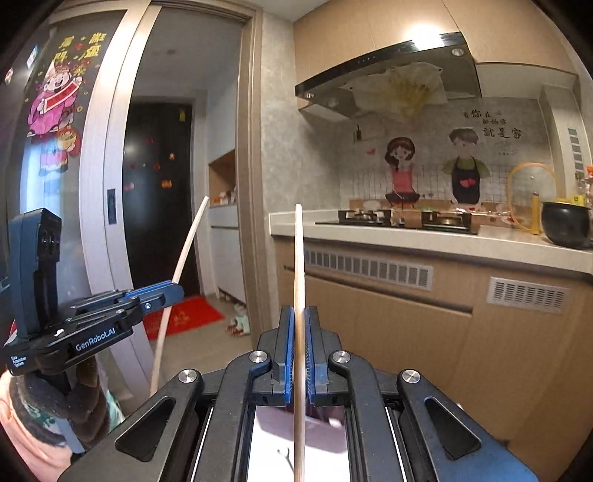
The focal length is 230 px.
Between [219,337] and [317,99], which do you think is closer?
[317,99]

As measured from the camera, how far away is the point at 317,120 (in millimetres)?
1297

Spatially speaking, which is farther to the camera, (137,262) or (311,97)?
(137,262)

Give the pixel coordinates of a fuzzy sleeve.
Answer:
(32,413)

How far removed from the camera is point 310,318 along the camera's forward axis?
0.360 feet

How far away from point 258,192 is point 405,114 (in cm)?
87.0

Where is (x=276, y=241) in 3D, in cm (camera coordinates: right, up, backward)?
(-10.8, 5.2, -117.1)

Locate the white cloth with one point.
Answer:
(322, 460)

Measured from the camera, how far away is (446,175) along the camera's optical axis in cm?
96.8

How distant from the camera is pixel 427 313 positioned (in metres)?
0.640

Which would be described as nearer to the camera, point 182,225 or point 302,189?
point 302,189

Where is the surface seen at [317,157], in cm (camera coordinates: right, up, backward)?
(12.2, 58.0, -133.2)

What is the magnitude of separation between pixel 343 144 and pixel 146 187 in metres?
1.895

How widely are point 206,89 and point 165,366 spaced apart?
2.716m

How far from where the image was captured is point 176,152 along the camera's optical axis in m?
2.017

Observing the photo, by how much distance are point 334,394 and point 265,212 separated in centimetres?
110.4

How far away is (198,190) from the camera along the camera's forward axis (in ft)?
7.068

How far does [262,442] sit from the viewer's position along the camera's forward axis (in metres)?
0.317

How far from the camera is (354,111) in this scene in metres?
1.203
